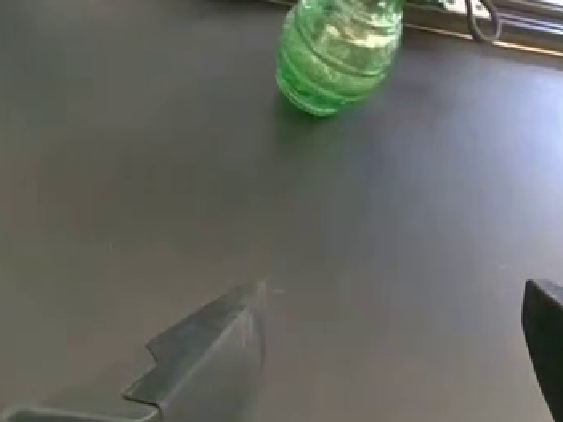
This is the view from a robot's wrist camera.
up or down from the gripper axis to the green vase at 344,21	up
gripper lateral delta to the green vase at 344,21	left: 2.0cm
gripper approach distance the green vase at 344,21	22.8cm
